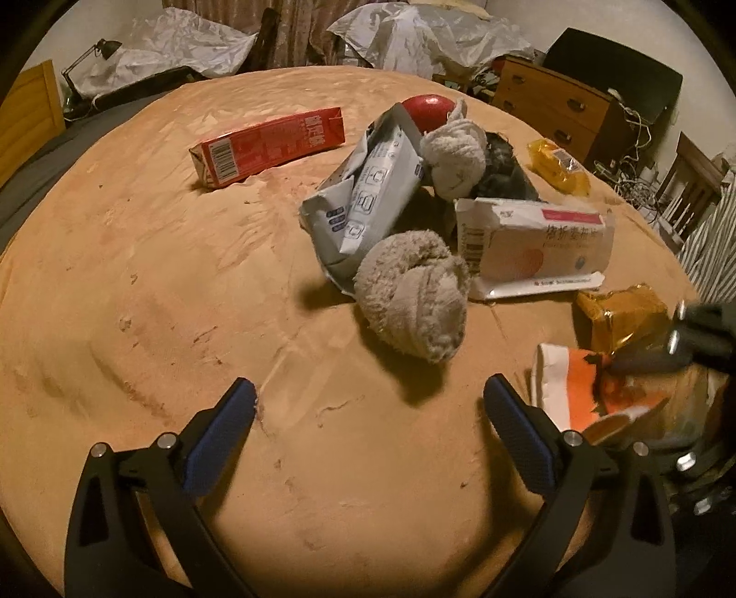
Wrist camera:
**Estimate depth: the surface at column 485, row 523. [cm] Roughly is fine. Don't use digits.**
eight centimetres

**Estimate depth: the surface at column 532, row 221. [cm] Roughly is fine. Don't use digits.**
thirteen centimetres

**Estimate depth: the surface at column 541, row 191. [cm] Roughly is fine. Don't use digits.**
twenty-seven centimetres

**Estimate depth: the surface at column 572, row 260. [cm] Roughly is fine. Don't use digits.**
fifteen centimetres

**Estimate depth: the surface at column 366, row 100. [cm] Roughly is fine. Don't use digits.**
forty-five centimetres

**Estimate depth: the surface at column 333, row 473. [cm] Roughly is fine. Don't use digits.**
nine centimetres

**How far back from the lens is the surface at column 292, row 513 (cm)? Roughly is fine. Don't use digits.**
eight centimetres

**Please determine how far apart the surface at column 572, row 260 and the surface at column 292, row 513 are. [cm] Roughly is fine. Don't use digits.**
twenty-one centimetres

